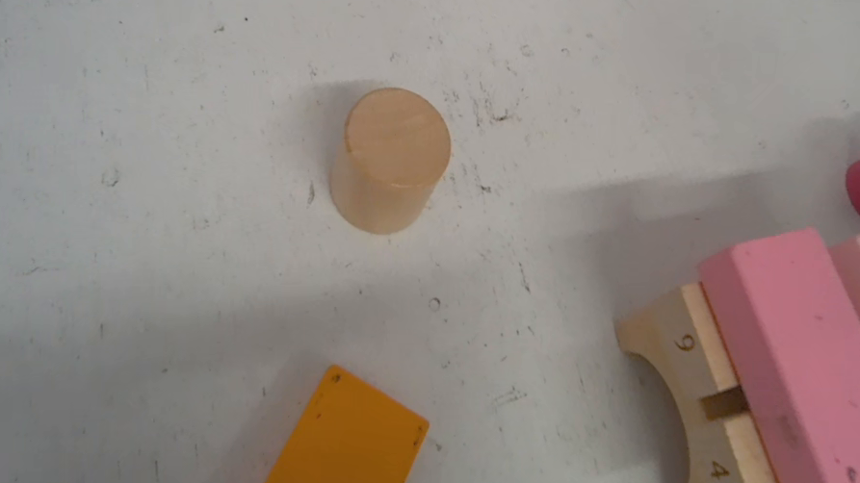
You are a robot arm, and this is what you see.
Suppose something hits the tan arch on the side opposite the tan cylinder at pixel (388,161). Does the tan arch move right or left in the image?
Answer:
left
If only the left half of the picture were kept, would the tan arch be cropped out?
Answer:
yes
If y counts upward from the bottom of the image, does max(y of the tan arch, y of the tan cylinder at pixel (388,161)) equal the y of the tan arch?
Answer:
no
